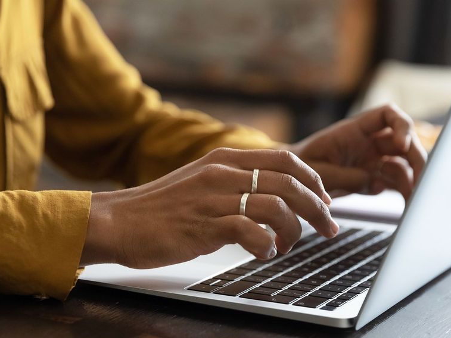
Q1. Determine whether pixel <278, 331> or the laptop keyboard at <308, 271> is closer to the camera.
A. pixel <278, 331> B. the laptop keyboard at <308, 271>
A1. A. pixel <278, 331>

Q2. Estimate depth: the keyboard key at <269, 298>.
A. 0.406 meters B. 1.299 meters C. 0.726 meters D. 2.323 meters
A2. C. 0.726 meters

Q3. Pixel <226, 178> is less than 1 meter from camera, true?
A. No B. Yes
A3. B. Yes

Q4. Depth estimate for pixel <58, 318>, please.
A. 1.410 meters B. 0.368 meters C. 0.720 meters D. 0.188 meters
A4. C. 0.720 meters

